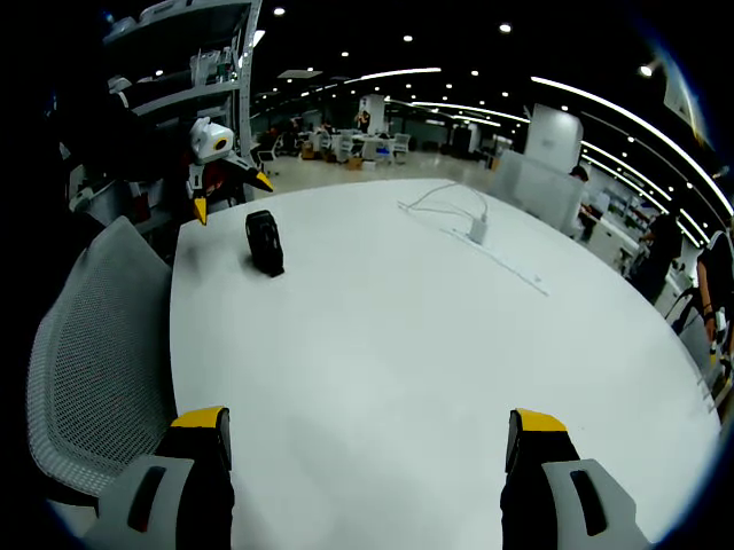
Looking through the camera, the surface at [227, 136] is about 30.8 centimeters away.
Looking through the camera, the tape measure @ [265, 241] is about 34.3 centimeters away.
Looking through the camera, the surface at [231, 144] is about 33.4 centimeters away.
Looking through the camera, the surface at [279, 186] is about 294.3 centimeters away.
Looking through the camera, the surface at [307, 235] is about 46.2 centimeters away.
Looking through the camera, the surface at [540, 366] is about 25.4 centimeters away.
